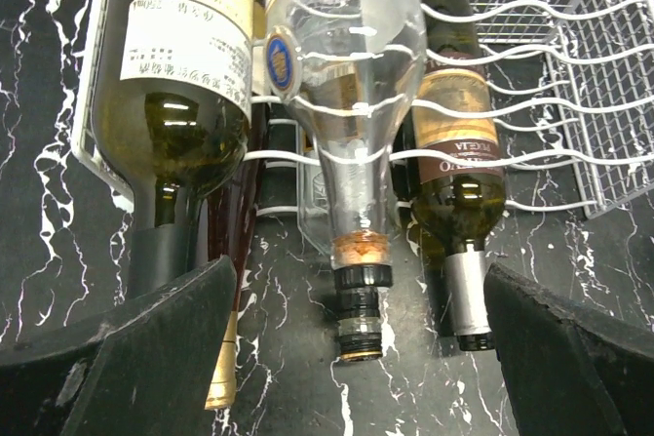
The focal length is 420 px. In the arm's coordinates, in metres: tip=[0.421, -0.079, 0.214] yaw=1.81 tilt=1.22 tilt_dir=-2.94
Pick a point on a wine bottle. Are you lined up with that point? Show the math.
Wine bottle: pixel (171, 100)
Where the gripper would land, going straight down: (344, 290)
Offset right in the picture ~ -0.083 m
Offset up in the picture ~ 0.079 m
Picture right, in the arm's axes = (cos(yaw), sin(yaw)) = (cos(1.81), sin(1.81)) = (-0.237, 0.972)
Picture up, in the arm's axes = (-sin(yaw), cos(yaw)) = (-0.972, -0.237)
Move = offset right * picture right + offset up * picture up = -0.083 * (-0.237, 0.972) + 0.079 * (-0.972, -0.237) = (-0.057, -0.099) m
New position = tip + move = (0.421, -0.079) + (-0.057, -0.099) = (0.364, -0.178) m
Distance to move = sqrt((-0.057)**2 + (-0.099)**2) = 0.114 m
Lined up (within 0.02 m)? 0.114 >= 0.02, so no
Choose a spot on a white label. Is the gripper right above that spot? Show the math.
White label: pixel (188, 47)
Where the gripper would land, going straight down: (344, 290)
Offset right in the picture ~ -0.077 m
Offset up in the picture ~ 0.104 m
Picture right, in the arm's axes = (cos(yaw), sin(yaw)) = (cos(1.81), sin(1.81)) = (-0.237, 0.972)
Picture up, in the arm's axes = (-sin(yaw), cos(yaw)) = (-0.972, -0.237)
Move = offset right * picture right + offset up * picture up = -0.077 * (-0.237, 0.972) + 0.104 * (-0.972, -0.237) = (-0.083, -0.099) m
New position = tip + move = (0.421, -0.079) + (-0.083, -0.099) = (0.338, -0.178) m
Distance to move = sqrt((-0.083)**2 + (-0.099)**2) = 0.129 m
Lined up (within 0.02 m)? 0.129 >= 0.02, so no
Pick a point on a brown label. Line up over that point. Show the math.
Brown label: pixel (454, 86)
Where the gripper would land, going straight down: (344, 290)
Offset right in the picture ~ 0.083 m
Offset up in the picture ~ 0.165 m
Picture right, in the arm's axes = (cos(yaw), sin(yaw)) = (cos(1.81), sin(1.81)) = (-0.237, 0.972)
Picture up, in the arm's axes = (-sin(yaw), cos(yaw)) = (-0.972, -0.237)
Move = offset right * picture right + offset up * picture up = 0.083 * (-0.237, 0.972) + 0.165 * (-0.972, -0.237) = (-0.180, 0.042) m
New position = tip + move = (0.421, -0.079) + (-0.180, 0.042) = (0.241, -0.037) m
Distance to move = sqrt((-0.180)**2 + 0.042**2) = 0.185 m
Lined up already (within 0.02 m)? 0.185 >= 0.02, so no
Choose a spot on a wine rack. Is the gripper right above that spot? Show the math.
Wine rack: pixel (603, 81)
Where the gripper would land, going straight down: (344, 290)
Offset right in the picture ~ 0.274 m
Offset up in the picture ~ 0.244 m
Picture right, in the arm's axes = (cos(yaw), sin(yaw)) = (cos(1.81), sin(1.81)) = (-0.237, 0.972)
Picture up, in the arm's axes = (-sin(yaw), cos(yaw)) = (-0.972, -0.237)
Move = offset right * picture right + offset up * picture up = 0.274 * (-0.237, 0.972) + 0.244 * (-0.972, -0.237) = (-0.302, 0.209) m
New position = tip + move = (0.421, -0.079) + (-0.302, 0.209) = (0.119, 0.130) m
Distance to move = sqrt((-0.302)**2 + 0.209**2) = 0.367 m
Lined up (within 0.02 m)? 0.367 >= 0.02, so no
